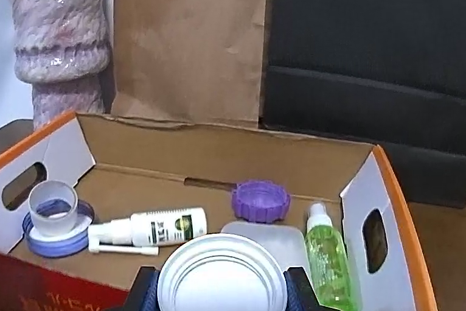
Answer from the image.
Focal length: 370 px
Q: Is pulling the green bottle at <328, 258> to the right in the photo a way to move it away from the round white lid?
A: yes
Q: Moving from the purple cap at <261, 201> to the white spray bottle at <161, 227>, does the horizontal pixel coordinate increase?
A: no
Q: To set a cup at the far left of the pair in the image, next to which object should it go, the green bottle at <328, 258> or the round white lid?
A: the round white lid
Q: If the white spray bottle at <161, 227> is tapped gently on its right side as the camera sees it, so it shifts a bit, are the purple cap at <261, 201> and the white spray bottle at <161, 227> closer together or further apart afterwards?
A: further apart
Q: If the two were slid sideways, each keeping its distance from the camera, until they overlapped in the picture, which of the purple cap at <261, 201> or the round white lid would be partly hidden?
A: the purple cap
